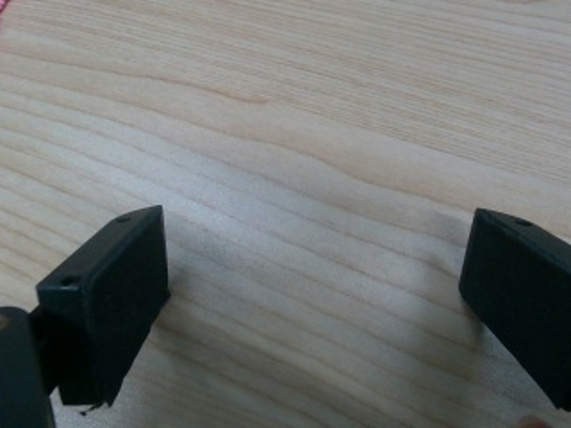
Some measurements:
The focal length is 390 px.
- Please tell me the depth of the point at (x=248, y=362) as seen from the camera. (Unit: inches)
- 3.7 in
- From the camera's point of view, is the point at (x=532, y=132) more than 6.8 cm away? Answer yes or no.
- yes
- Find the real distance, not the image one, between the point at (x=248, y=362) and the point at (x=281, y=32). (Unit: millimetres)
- 120 mm
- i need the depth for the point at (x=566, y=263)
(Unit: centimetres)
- 6.4 cm
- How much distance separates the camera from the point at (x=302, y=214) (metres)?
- 0.112 m
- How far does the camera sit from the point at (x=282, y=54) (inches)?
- 5.7 in
